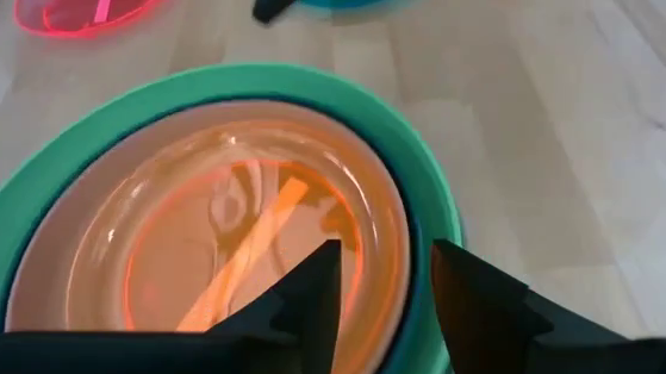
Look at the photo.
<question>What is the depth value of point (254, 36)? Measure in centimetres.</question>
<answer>33.0 cm.</answer>
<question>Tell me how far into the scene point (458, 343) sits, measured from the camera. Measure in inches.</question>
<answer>3.3 in.</answer>
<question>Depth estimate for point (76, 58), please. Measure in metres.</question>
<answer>0.343 m.</answer>
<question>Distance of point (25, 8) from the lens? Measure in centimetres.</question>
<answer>Around 39.7 cm.</answer>
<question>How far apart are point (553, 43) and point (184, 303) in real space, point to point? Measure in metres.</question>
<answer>Roughly 0.304 m.</answer>
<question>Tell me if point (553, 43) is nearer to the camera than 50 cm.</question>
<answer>yes</answer>
